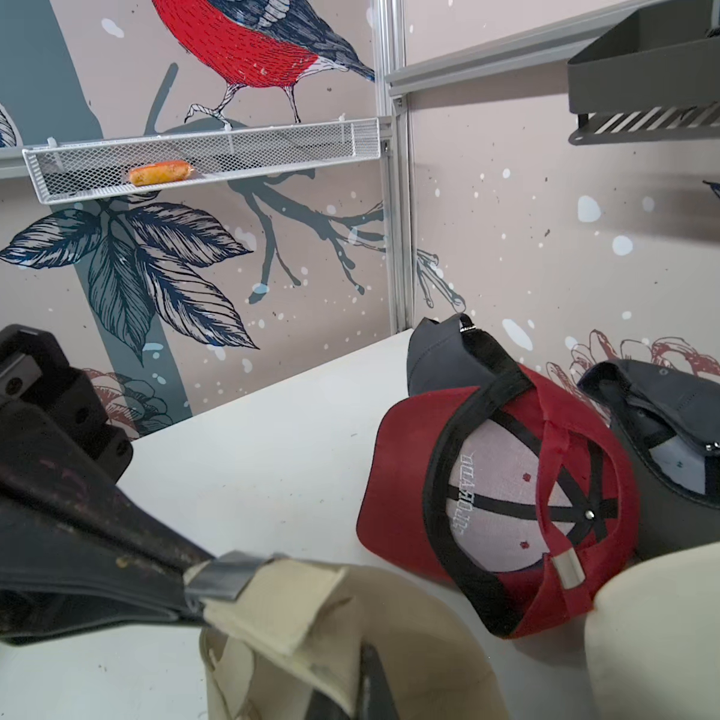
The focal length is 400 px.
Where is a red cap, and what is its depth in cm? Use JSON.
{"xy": [500, 503], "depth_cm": 42.7}
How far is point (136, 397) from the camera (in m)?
0.667
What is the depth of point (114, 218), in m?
0.570
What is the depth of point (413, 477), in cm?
43.6
